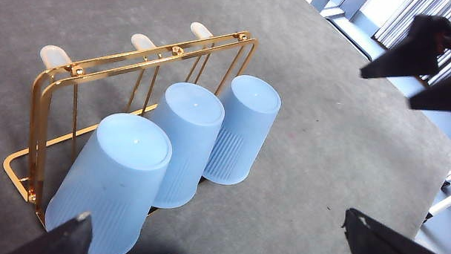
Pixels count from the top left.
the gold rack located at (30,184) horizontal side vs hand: left
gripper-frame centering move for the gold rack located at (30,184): left by 172 mm, down by 74 mm
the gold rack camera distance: 306 mm
